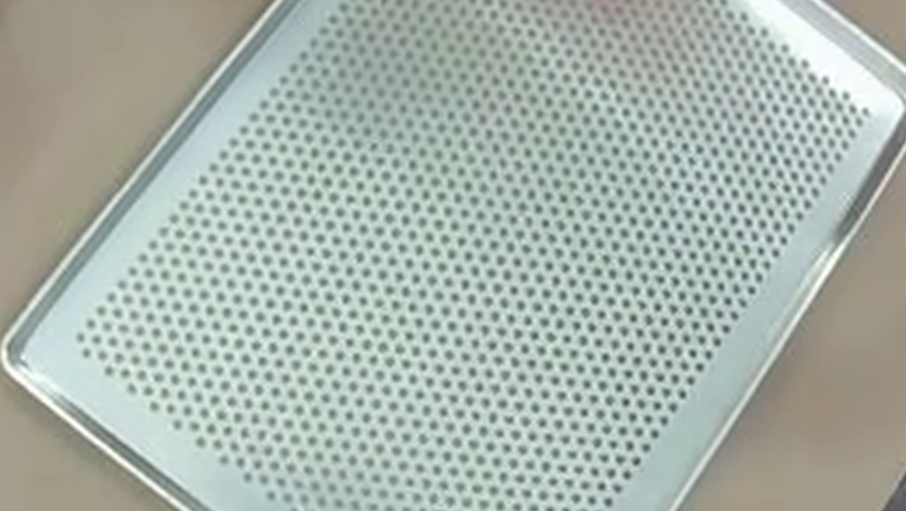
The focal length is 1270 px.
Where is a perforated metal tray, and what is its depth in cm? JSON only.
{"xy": [432, 306], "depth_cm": 61.1}
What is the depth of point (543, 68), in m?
0.64
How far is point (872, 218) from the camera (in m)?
0.64
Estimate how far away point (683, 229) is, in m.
0.63
